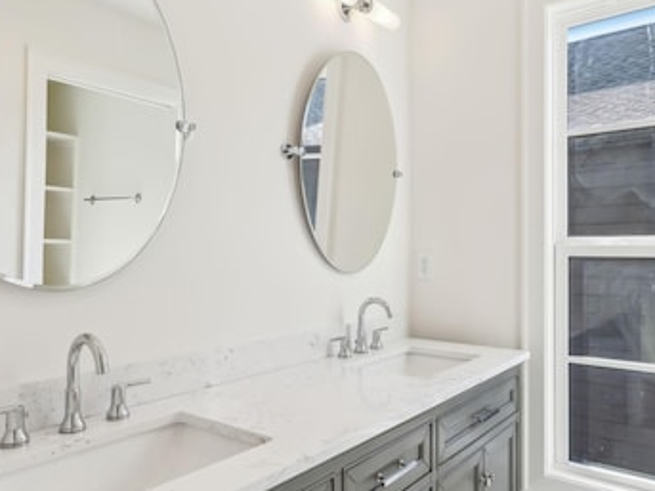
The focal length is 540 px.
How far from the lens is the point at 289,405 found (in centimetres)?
136

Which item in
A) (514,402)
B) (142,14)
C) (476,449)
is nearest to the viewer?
(142,14)

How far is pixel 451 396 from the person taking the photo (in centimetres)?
151

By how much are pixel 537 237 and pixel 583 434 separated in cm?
79

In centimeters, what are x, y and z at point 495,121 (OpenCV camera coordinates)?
(70, -51, 224)

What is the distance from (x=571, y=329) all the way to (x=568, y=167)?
0.64 m

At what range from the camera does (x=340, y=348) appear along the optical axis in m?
1.95

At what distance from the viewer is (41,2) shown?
1.23 meters

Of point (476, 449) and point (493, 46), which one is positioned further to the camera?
point (493, 46)

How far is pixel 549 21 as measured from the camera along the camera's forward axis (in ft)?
7.03

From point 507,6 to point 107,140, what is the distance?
1699 millimetres

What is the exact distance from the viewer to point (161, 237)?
4.77ft

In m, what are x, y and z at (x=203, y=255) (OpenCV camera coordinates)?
(-0.35, 0.03, 1.55)

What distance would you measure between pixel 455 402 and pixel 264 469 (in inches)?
31.2

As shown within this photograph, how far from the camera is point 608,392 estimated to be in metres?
2.03

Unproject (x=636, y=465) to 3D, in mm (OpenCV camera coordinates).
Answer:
(1143, 811, 1947)

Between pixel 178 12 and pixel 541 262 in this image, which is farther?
pixel 541 262

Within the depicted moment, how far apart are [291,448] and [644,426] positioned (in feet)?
5.06

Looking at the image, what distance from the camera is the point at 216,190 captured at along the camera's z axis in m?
1.60

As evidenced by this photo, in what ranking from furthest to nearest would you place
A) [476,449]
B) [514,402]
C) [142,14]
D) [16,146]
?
[514,402] > [476,449] > [142,14] > [16,146]

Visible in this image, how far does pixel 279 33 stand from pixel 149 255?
34.7 inches

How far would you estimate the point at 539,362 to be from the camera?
2.10 meters

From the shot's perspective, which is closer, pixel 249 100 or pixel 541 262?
pixel 249 100
